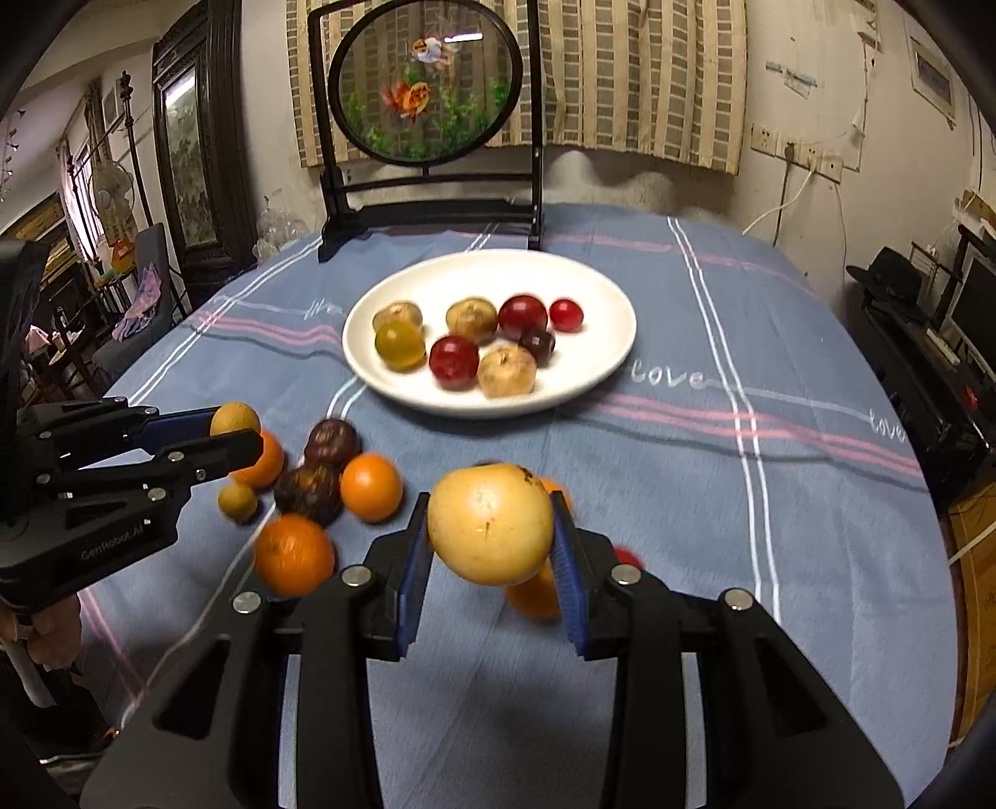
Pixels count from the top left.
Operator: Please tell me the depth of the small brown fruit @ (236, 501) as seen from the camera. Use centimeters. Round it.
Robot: Approximately 21 centimeters.
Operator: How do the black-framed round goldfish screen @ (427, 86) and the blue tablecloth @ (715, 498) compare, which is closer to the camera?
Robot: The blue tablecloth, I think.
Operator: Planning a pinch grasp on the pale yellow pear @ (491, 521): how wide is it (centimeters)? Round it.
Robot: Just about 3 centimeters.
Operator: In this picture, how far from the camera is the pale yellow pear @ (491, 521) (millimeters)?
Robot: Roughly 93 millimeters.
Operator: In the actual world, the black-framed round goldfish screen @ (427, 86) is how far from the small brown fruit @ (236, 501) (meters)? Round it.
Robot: It's about 0.57 meters.
